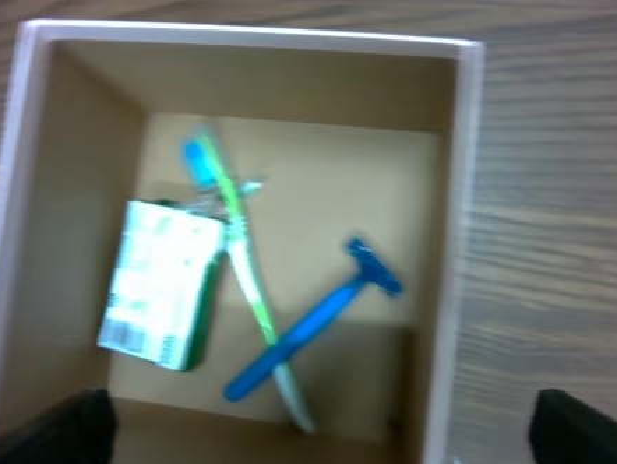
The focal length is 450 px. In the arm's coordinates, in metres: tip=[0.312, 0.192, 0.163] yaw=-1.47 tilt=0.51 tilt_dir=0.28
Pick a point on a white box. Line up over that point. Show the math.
White box: at (342, 109)
Going straight down, the gripper lands at: (346, 329)
Offset right in the picture ≈ -0.001 m
Offset up in the picture ≈ 0.123 m
Picture right, in the arm's axes = (cos(yaw), sin(yaw)) = (cos(-1.47), sin(-1.47)) = (0.101, -0.995)
Picture up, in the arm's axes = (-sin(yaw), cos(yaw)) = (0.995, 0.101)
Move = offset right × picture right + offset up × picture up = -0.001 × (0.101, -0.995) + 0.123 × (0.995, 0.101) = (0.122, 0.013) m
New position = tip + move = (0.312, 0.192) + (0.122, 0.013) = (0.434, 0.205) m
Length of the move = √(0.122² + 0.013²) = 0.123 m
Already lined up (within 0.02 m)? 0.123 ≥ 0.02, so no
